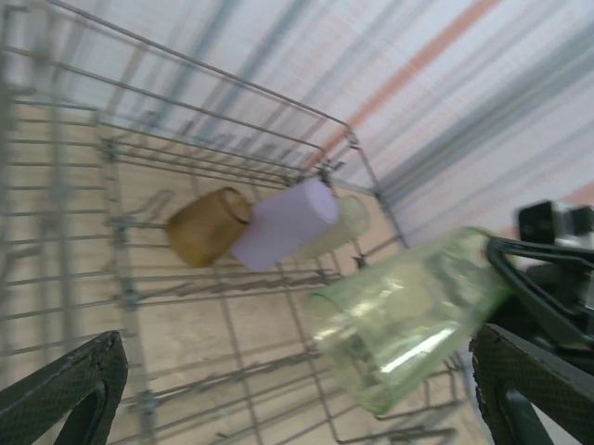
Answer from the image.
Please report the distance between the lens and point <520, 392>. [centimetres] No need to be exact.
8 centimetres
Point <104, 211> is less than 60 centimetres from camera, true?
yes
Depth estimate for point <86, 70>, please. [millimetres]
478 millimetres
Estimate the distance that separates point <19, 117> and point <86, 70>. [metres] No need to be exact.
0.11 metres
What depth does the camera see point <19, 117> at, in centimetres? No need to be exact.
42 centimetres
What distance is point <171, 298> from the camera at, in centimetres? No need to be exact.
43 centimetres
